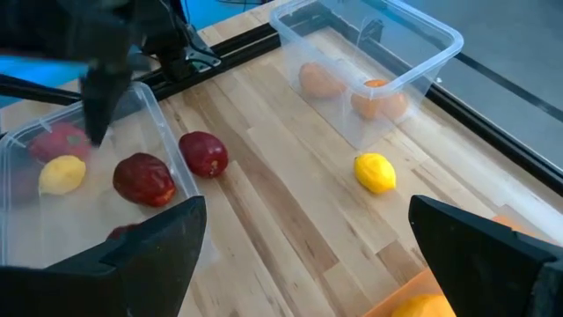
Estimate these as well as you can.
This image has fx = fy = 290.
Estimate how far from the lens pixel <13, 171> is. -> 13.6in.
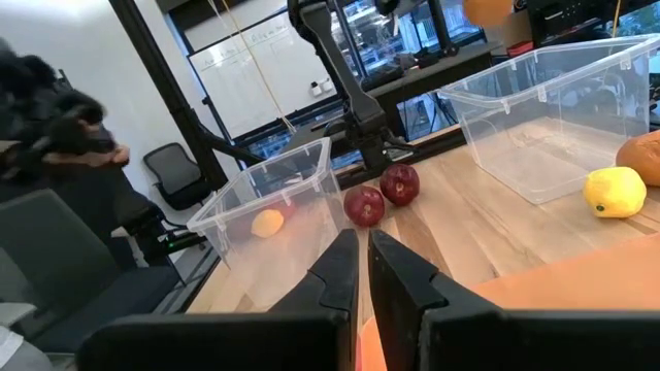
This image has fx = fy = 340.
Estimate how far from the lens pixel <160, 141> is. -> 127.3in.
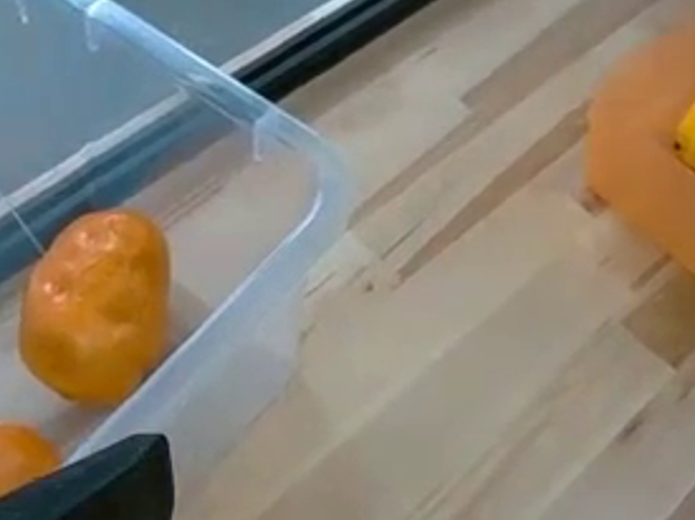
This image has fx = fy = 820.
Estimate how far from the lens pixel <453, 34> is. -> 21.3in.
